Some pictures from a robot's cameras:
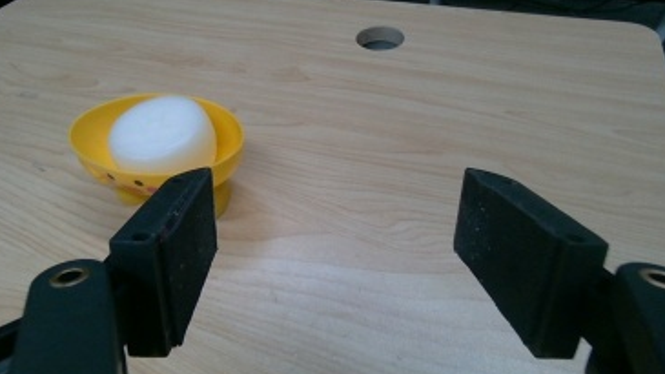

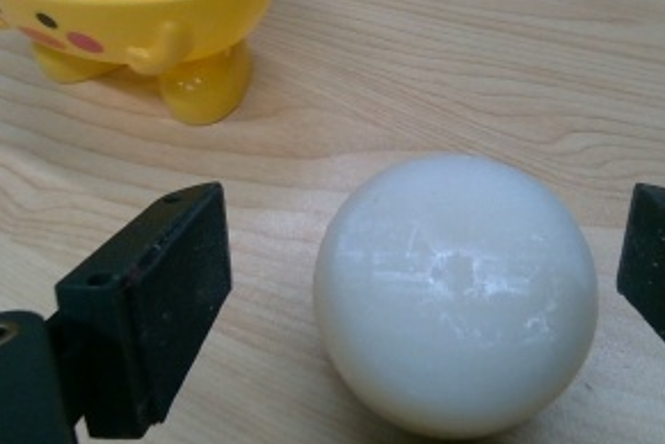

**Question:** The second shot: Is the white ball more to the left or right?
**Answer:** right

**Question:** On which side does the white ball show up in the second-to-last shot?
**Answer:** left

